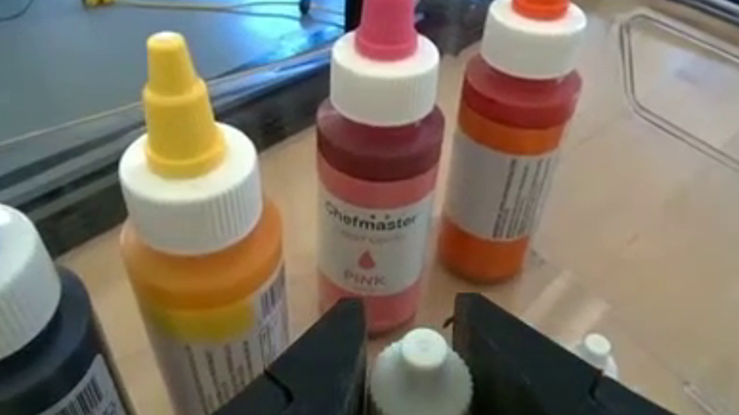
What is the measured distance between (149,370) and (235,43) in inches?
74.79

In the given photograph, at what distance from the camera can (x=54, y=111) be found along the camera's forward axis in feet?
5.487

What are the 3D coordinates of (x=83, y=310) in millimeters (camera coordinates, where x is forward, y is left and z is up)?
(112, 53, -19)

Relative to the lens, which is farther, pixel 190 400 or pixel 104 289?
pixel 104 289

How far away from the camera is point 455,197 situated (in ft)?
0.706

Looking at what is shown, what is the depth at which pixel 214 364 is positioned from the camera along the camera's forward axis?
0.136 m

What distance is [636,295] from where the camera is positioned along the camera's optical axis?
0.235 meters

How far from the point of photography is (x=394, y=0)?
0.473ft

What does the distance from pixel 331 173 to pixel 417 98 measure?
0.101ft

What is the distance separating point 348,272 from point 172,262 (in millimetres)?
79

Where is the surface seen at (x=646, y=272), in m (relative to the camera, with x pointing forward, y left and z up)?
(0.242, -0.106, -0.025)

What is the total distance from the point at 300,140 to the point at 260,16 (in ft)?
6.378

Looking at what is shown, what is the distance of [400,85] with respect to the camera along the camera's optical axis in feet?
0.486

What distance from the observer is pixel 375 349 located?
212 millimetres

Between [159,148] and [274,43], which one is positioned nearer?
[159,148]

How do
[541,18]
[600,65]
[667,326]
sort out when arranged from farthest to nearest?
[600,65]
[667,326]
[541,18]

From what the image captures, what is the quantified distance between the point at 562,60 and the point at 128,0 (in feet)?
7.598

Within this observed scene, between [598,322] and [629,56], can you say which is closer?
[598,322]

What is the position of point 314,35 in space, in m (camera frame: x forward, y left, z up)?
(2.031, 0.185, 0.564)

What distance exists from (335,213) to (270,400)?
0.363ft

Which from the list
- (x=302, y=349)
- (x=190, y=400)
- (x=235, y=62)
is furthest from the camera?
(x=235, y=62)

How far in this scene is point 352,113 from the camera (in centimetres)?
15.3

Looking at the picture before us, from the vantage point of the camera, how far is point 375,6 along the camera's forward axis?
145 millimetres
